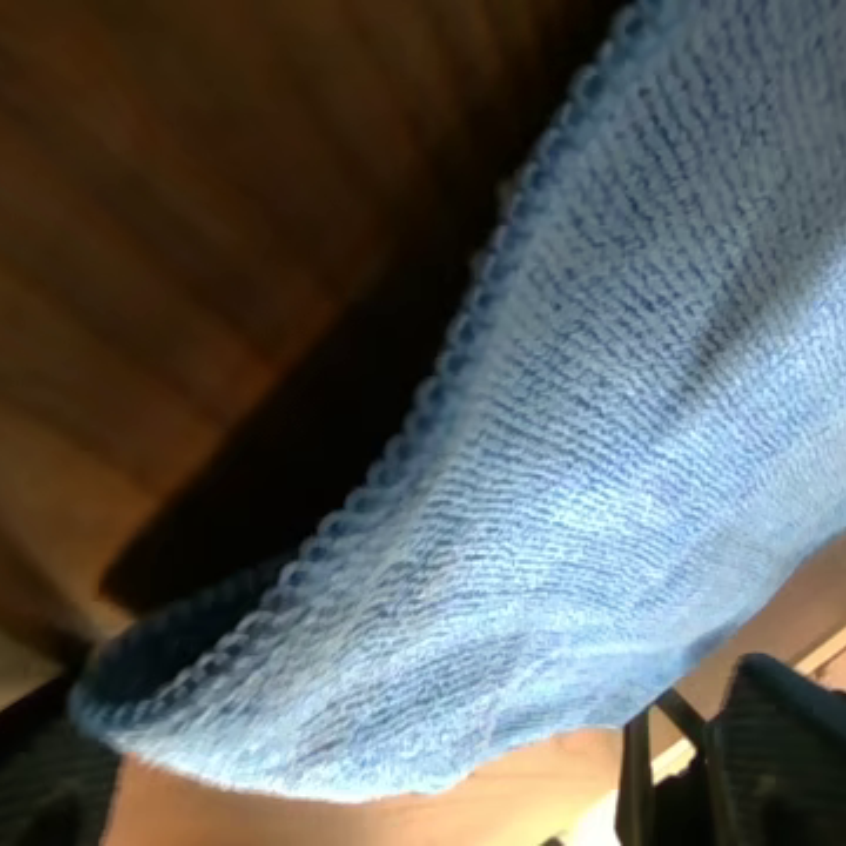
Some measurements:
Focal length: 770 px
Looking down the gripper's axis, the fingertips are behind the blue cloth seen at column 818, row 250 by 3.9 centimetres.
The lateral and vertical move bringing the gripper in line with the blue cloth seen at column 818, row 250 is 6.1 centimetres to the right and 4.6 centimetres up.
